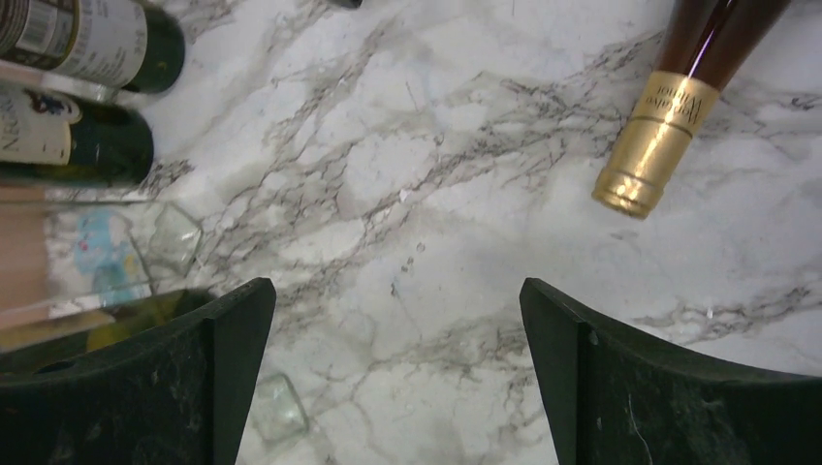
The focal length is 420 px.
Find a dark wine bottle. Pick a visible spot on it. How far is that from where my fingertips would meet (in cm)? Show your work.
Where the fingertips would meet: at (398, 288), depth ≈ 14.9 cm
Dark wine bottle: at (76, 142), depth ≈ 30.0 cm
Forward = object depth - fingertip depth = 30.0 - 14.9 = 15.1 cm
Right of the fingertips ≈ -23.9 cm
Down from the fingertips ≈ -8.6 cm
Distance = √(forward² + right² + down²) = √(15.1² + (-23.9)² + (-8.6)²) = 29.5 cm
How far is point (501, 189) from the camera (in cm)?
26.2
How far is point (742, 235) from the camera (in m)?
0.220
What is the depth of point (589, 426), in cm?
9.4
